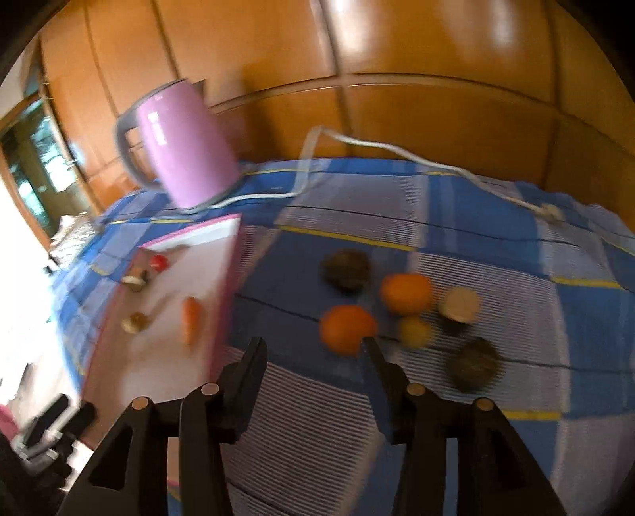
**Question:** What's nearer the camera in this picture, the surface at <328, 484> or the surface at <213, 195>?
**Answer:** the surface at <328, 484>

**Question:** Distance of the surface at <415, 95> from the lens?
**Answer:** 11.1 inches

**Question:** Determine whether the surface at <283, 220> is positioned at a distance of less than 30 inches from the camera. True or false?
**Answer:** true

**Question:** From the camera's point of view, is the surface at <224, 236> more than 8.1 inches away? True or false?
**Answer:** true

